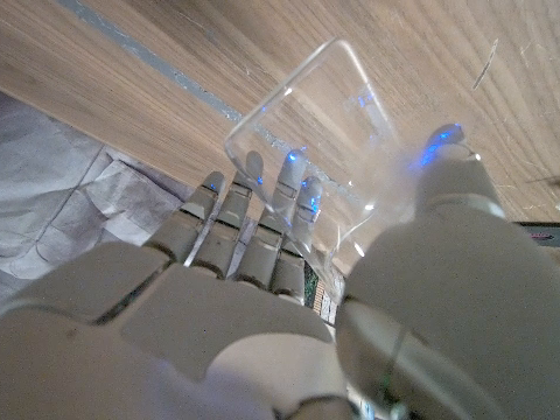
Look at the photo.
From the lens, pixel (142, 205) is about 18 inches away.
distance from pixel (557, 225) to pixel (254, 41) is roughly 17 inches
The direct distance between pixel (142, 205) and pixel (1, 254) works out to 8 inches.
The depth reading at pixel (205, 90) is 11 inches.
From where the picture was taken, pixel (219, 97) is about 11 inches away.
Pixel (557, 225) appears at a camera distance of 14 inches.
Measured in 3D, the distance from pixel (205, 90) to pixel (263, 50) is 3 inches.
